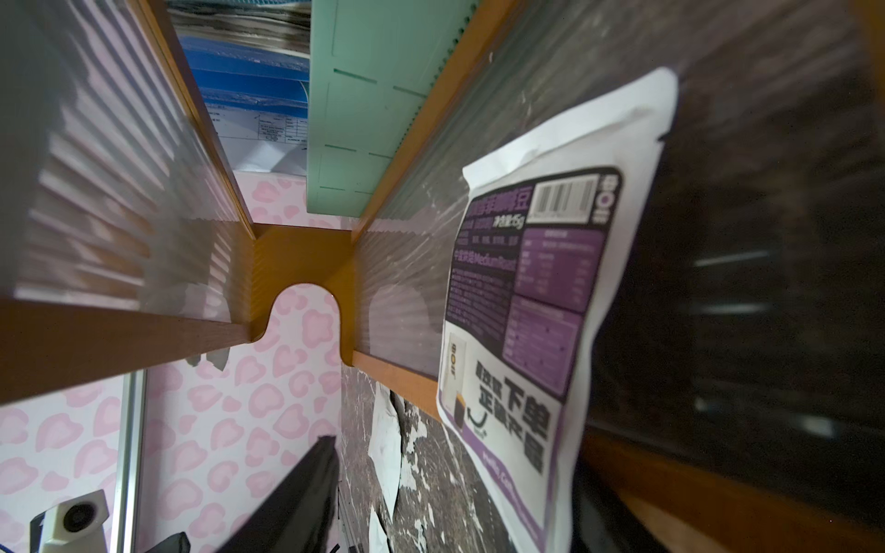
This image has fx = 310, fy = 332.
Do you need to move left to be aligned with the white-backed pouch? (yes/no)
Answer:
No
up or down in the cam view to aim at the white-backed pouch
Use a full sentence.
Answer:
In the camera picture, the jaws need to travel toward the white-backed pouch by going up.
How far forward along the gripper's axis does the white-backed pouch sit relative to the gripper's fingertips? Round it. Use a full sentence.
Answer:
Along where the gripper points, the separation between its tips and the white-backed pouch is 2 cm.
